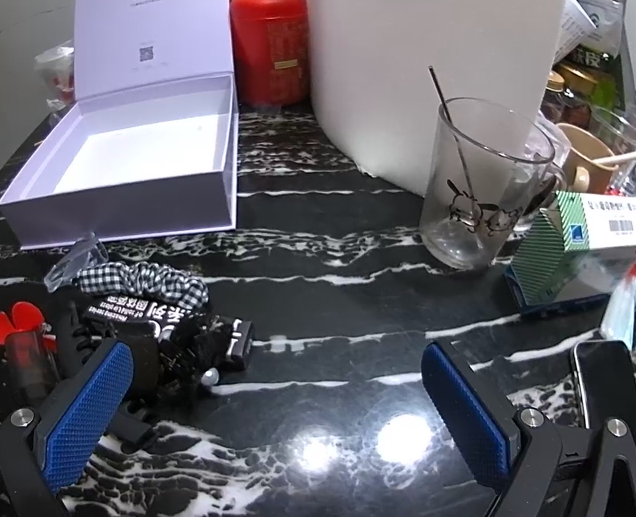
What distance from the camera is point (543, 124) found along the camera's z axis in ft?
0.91

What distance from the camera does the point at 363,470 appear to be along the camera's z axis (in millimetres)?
170

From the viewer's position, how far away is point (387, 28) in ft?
0.80

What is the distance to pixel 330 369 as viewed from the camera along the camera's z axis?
0.21 meters

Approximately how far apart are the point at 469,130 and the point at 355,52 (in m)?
0.13

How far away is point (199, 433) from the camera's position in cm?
17.8

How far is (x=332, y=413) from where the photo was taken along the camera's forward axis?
19.3 cm

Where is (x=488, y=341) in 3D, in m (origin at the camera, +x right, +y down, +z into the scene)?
(0.122, 0.059, 0.225)

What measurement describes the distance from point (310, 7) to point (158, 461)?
0.46m

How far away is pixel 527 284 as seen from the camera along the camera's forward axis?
23.0 centimetres

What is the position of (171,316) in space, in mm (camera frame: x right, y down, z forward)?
(-92, 38, 207)

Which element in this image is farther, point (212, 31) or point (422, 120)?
point (212, 31)

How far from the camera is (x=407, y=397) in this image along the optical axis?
0.654 feet

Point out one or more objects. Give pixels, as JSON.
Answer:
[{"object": "drinking glass", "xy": [480, 190]}]

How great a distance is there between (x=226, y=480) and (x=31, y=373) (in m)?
0.13

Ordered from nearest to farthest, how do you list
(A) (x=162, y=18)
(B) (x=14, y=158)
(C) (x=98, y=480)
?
(C) (x=98, y=480), (A) (x=162, y=18), (B) (x=14, y=158)

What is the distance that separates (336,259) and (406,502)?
17.9 cm

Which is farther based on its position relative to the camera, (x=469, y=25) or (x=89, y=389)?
(x=469, y=25)
